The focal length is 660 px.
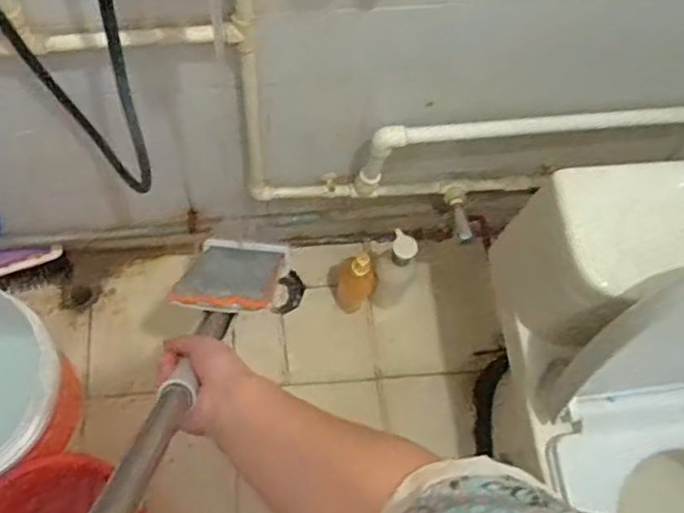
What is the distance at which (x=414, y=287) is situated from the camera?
141.9cm

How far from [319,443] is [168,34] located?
1.744ft

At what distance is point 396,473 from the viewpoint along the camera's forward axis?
1.349ft

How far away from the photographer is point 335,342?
4.706 feet

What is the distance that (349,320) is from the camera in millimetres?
1436

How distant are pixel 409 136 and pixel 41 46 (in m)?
0.549

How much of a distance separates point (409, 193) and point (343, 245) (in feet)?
0.962

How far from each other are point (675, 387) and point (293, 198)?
65.5cm

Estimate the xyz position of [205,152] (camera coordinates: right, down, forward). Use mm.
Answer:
(-236, -180, 1092)

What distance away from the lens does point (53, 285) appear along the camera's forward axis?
54.44 inches

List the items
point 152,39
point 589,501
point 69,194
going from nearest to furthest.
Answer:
point 152,39, point 589,501, point 69,194

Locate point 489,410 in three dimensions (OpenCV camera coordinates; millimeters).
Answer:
(289, 302, 1410)

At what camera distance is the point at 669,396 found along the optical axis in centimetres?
97.7

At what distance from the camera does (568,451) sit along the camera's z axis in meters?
0.960

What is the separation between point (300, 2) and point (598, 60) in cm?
45.8

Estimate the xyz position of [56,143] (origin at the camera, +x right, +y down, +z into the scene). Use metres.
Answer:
(-0.462, -0.183, 1.004)

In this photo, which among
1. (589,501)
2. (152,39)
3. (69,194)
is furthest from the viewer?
(69,194)

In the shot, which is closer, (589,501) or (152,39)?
(152,39)

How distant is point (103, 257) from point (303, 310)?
0.465 meters

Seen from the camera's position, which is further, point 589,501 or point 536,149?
point 536,149

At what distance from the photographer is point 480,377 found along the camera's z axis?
142.5cm

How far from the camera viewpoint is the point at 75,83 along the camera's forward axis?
2.804 feet
